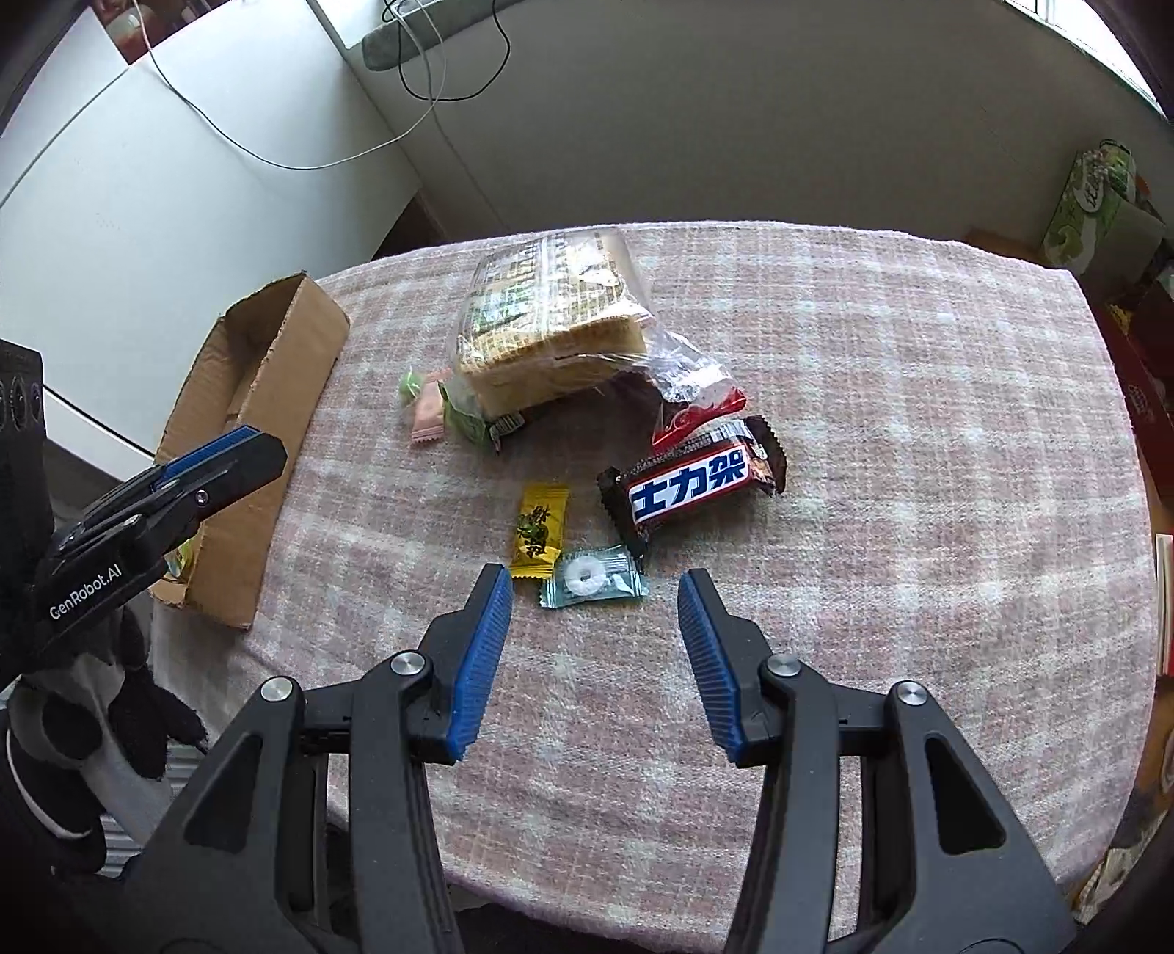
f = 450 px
Operator: width of the green snack packet near 585,574, in cm? Round it. Leave out the unit.
Robot: 2
Operator: Actual length of the green snack packet near 585,574, please. Answer in cm. Round it. Leave out the unit.
Robot: 4
